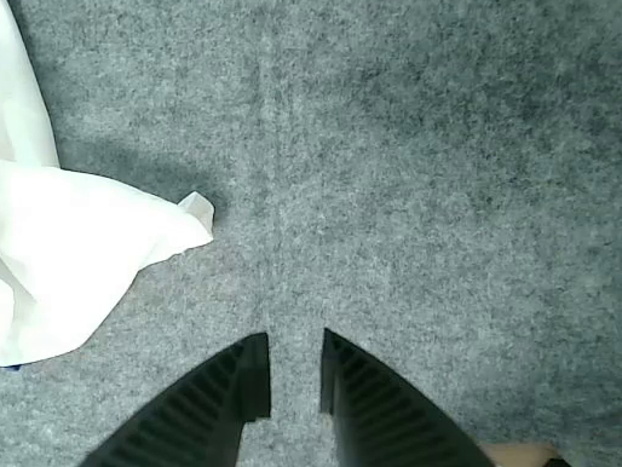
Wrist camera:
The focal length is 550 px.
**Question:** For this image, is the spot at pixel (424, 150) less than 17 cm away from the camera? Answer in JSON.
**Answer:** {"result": false}

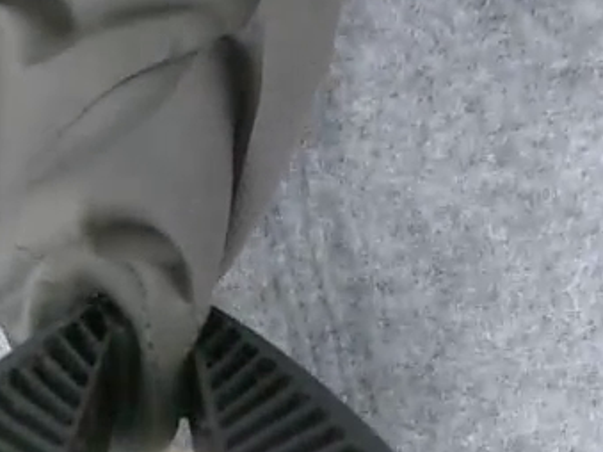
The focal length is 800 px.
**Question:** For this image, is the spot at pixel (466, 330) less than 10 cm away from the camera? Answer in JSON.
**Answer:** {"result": false}

